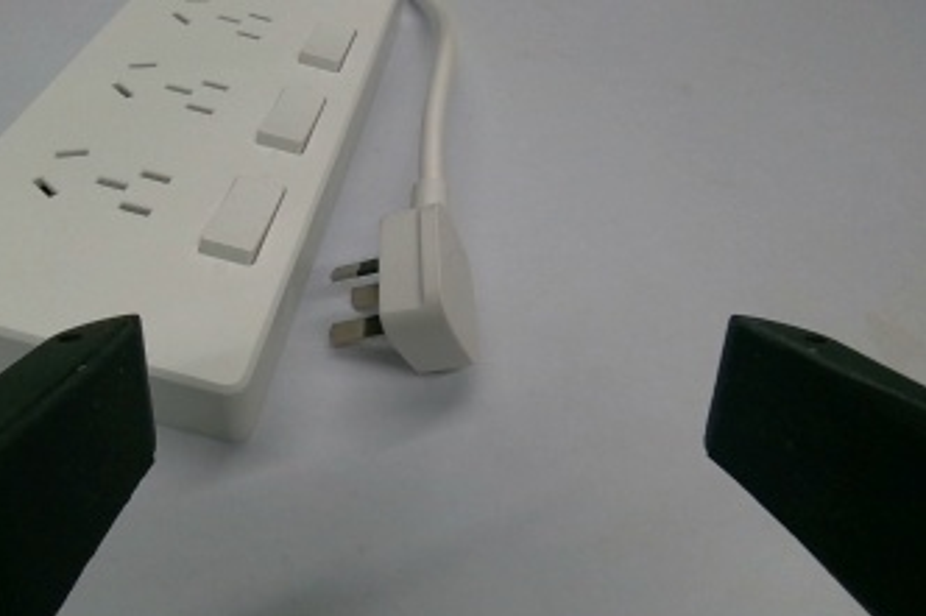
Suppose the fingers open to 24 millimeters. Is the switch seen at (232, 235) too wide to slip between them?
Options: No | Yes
No

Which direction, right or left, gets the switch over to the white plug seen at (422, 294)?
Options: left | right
right

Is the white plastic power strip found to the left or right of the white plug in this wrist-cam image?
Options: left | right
left

